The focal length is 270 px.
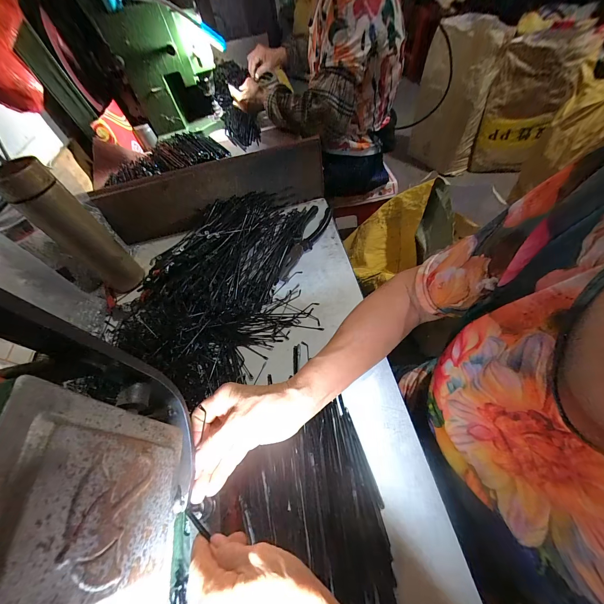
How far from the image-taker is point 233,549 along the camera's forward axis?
0.201m

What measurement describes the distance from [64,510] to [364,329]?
26.3cm

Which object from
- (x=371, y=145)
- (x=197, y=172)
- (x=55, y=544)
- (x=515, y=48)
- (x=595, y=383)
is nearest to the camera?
(x=55, y=544)

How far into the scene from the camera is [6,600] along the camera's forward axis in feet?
0.260

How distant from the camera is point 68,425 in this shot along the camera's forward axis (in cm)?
11.0

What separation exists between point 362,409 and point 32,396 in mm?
297

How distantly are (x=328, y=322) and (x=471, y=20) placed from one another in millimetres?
1922

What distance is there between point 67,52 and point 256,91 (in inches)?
17.57

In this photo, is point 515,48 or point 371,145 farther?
point 515,48

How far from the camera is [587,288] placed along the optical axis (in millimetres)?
170

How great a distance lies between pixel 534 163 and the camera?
1.213m

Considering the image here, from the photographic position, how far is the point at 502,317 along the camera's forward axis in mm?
224

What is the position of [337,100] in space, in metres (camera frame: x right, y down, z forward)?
(0.087, -0.492, 0.651)

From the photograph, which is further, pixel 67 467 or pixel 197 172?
pixel 197 172

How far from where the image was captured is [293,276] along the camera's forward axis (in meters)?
0.456

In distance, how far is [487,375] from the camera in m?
0.223

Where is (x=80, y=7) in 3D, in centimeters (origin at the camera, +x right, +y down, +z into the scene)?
(-50.3, -67.0, 60.7)

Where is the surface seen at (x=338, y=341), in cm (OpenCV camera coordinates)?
(4.1, 4.5, 29.9)

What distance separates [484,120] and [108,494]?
1983mm

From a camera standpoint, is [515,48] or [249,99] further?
[515,48]

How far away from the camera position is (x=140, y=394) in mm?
195

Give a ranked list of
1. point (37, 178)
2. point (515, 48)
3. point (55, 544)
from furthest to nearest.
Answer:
point (515, 48) > point (37, 178) > point (55, 544)

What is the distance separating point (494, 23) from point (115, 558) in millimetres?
1993
